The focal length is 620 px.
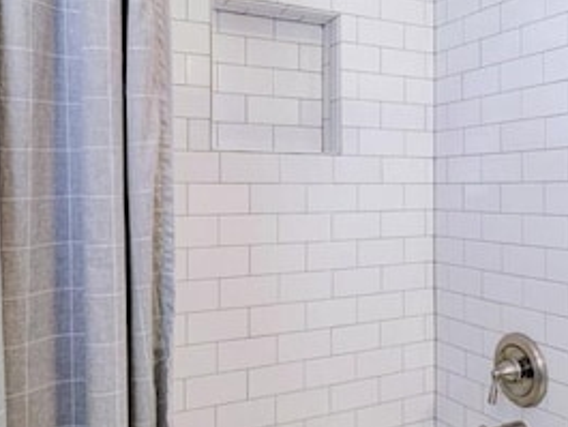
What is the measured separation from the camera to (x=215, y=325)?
1620 mm

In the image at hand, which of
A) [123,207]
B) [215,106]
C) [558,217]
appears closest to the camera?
[123,207]

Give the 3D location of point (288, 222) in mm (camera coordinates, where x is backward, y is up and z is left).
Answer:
(-1678, -21, -20)

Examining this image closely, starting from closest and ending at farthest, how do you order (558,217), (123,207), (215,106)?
(123,207)
(558,217)
(215,106)

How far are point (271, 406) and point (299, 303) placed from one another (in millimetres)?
276

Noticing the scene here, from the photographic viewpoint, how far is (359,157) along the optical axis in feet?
5.70

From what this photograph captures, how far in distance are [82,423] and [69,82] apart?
0.47 metres

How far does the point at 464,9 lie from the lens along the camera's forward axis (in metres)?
1.69

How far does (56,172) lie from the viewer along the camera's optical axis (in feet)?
2.99

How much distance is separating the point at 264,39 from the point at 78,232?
98 cm

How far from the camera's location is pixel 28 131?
86 centimetres

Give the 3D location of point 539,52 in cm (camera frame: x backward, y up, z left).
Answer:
(-143, 39, -62)

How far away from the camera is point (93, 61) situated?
0.87 m

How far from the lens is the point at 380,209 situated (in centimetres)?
178

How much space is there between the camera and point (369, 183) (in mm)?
1757

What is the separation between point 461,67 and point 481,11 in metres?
0.16

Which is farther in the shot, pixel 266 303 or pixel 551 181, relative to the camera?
pixel 266 303

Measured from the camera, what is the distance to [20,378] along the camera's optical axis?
0.89 metres

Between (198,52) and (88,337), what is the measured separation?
0.90m

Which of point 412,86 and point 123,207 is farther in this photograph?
point 412,86

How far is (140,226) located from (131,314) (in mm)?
123

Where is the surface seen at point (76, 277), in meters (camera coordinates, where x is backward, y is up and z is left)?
(-0.91, -0.09, 0.28)

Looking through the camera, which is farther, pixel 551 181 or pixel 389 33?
pixel 389 33
